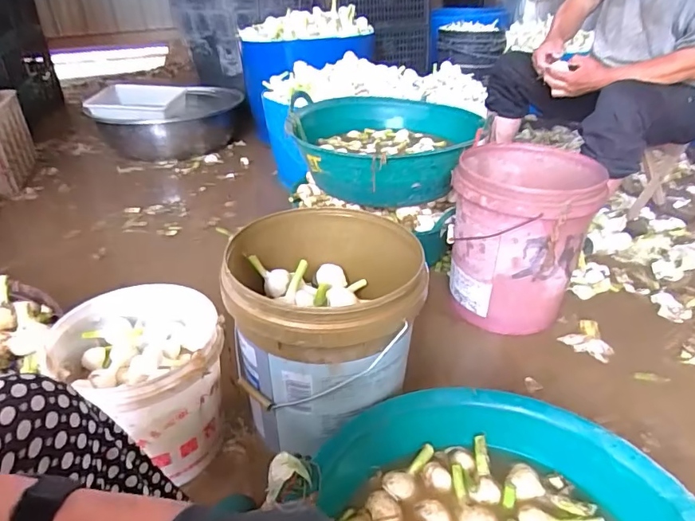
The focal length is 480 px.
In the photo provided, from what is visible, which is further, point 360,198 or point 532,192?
point 360,198

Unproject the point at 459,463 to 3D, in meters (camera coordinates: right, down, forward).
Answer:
(0.169, 0.305, 0.725)

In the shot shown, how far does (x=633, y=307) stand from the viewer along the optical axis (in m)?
1.176

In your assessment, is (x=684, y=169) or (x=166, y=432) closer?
(x=166, y=432)

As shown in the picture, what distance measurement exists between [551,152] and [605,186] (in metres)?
0.217

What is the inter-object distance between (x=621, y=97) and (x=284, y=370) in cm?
99.5

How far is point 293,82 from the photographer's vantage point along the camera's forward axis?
5.119 ft

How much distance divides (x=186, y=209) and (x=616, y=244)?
1349mm

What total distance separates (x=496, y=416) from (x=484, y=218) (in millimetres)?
396

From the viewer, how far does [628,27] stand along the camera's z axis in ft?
3.883

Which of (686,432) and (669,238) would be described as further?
(669,238)

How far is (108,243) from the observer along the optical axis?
4.763 ft

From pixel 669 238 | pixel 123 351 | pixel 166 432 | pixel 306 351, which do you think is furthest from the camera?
pixel 669 238

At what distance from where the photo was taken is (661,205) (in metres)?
1.529

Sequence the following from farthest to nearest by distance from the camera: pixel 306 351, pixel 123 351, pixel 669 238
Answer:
pixel 669 238 → pixel 123 351 → pixel 306 351

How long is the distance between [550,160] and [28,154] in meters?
1.926

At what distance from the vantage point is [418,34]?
1.925 meters

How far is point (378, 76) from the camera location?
1.543 m

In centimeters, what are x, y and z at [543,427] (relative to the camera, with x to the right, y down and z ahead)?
(29.3, 25.0, 72.0)

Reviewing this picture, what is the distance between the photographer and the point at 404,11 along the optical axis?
1834 millimetres

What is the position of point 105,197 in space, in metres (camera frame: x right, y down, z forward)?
(-0.853, -0.221, 1.698)

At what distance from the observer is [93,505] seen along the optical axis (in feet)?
0.899

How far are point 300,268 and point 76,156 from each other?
1.618 metres
